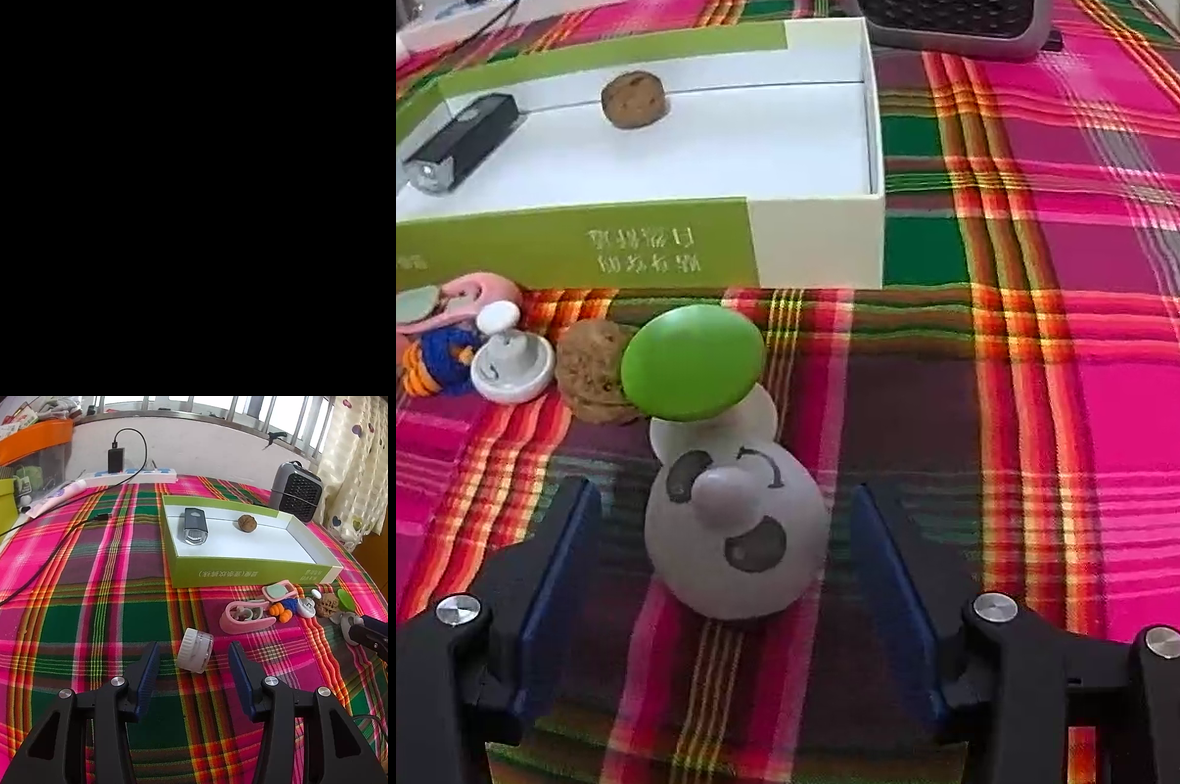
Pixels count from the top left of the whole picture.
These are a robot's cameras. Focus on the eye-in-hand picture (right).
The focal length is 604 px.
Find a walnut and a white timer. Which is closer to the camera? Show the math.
Walnut: at (633, 98), depth ≈ 25.9 cm
White timer: at (512, 365), depth ≈ 16.5 cm
Comparison: 16.5 < 25.9
Closer: white timer
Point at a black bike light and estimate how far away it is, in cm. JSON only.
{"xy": [461, 141], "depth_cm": 26.4}
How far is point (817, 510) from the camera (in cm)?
12.0
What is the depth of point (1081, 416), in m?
0.139
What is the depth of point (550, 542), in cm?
9.1
